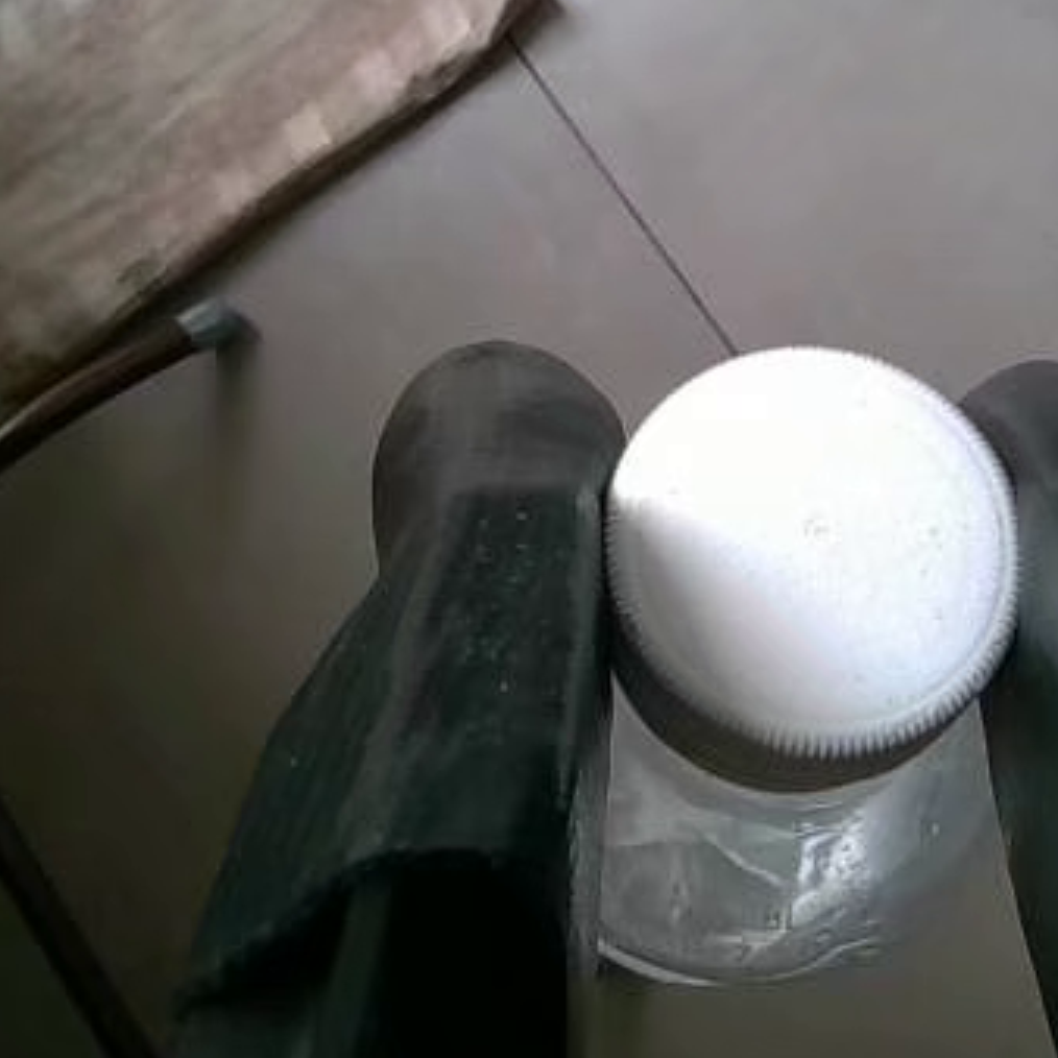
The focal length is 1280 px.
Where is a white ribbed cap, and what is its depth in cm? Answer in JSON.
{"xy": [812, 539], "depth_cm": 7.8}
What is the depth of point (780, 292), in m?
0.668
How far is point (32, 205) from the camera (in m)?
0.748
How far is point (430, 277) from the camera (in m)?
0.706
